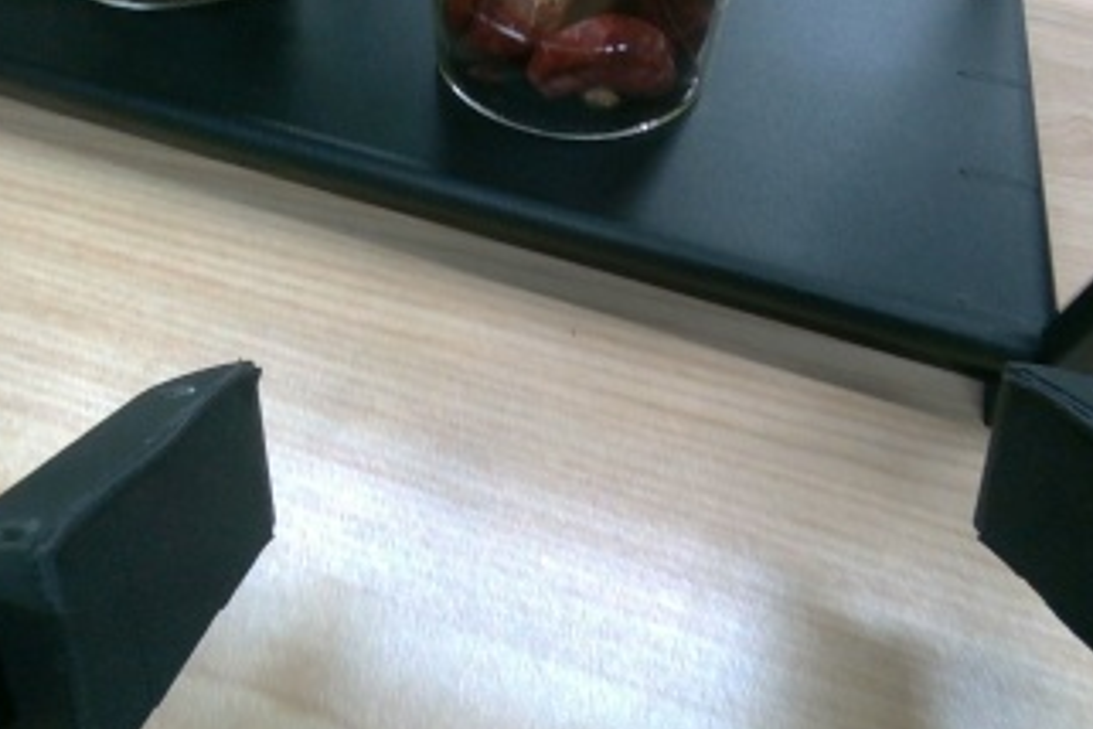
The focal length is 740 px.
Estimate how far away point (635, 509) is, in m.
0.12
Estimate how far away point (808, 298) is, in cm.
13.5
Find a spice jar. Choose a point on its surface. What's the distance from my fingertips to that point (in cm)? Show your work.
Where the fingertips would meet: pixel (619, 379), depth ≈ 11.2 cm
Spice jar: pixel (580, 8), depth ≈ 14.2 cm
Ahead = object depth - fingertip depth = 14.2 - 11.2 = 3.0 cm
Right of the fingertips ≈ -0.5 cm
Down from the fingertips ≈ -7.0 cm
Straight-line distance = √(ahead² + right² + down²) = √(3.0² + (-0.5)² + (-7.0)²) = 7.6 cm
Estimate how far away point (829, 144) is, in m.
0.16
